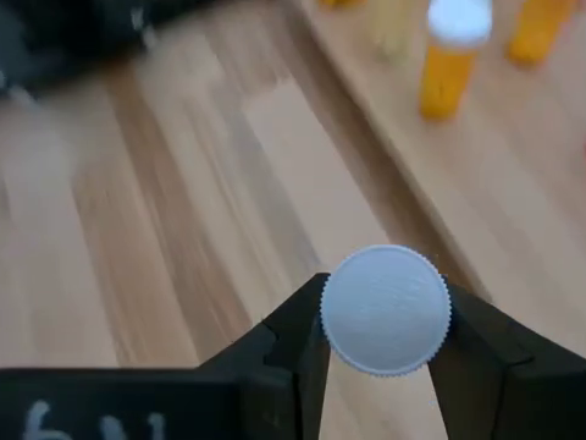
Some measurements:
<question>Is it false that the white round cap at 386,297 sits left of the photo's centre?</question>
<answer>yes</answer>
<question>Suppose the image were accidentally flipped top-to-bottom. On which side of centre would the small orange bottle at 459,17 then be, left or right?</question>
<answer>right</answer>
